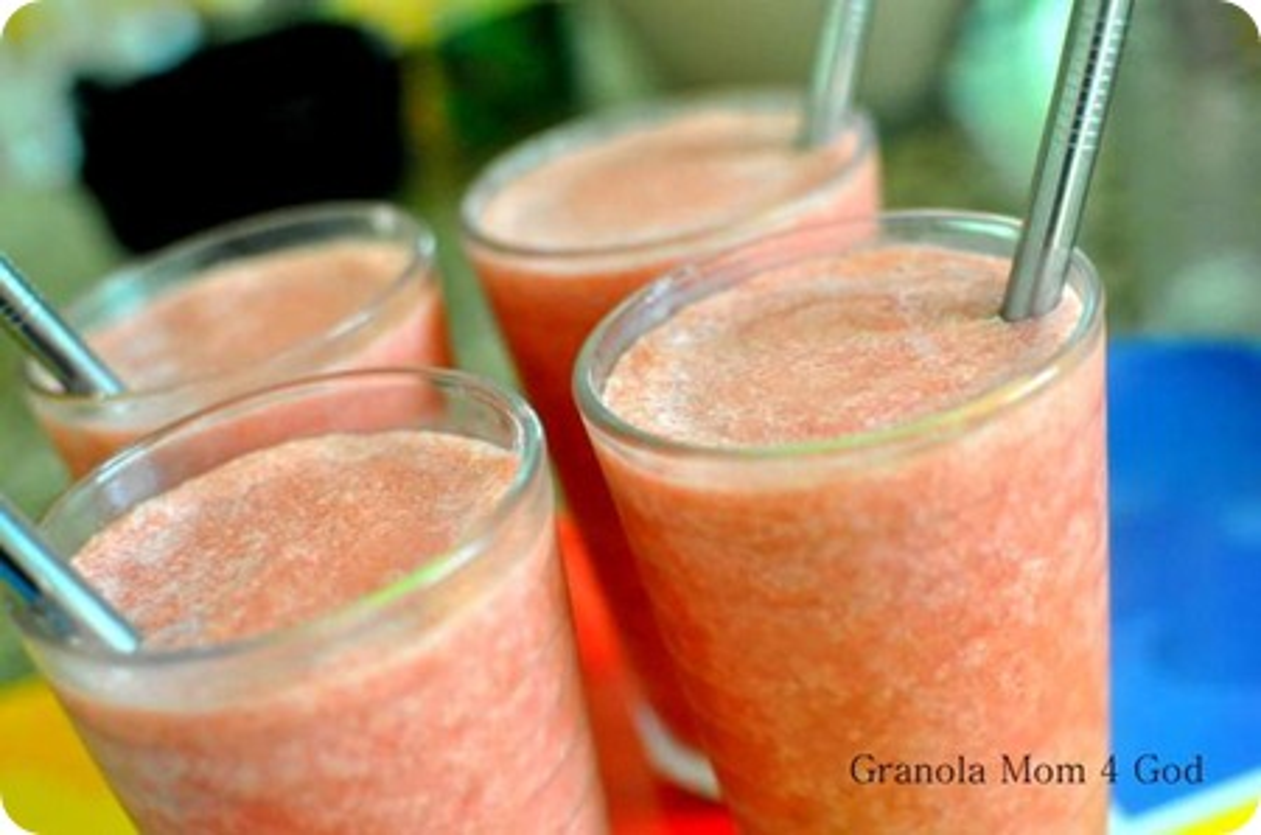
Give the depth of the spot at pixel column 1035, row 4 relative to the camera. In centimetres, please. ~62.5 cm
Between the spot at pixel column 318, row 685 and the clear glass tumbler at pixel column 615, row 261, which is nearer the lens? The spot at pixel column 318, row 685
Where along the depth axis is the glass rim at pixel column 348, row 609, counting from the camera, in centimetres? ~33.4 cm
Compute the depth of the spot at pixel column 91, row 654 in camera coordinates. In centimetres, please. ~34.1 cm
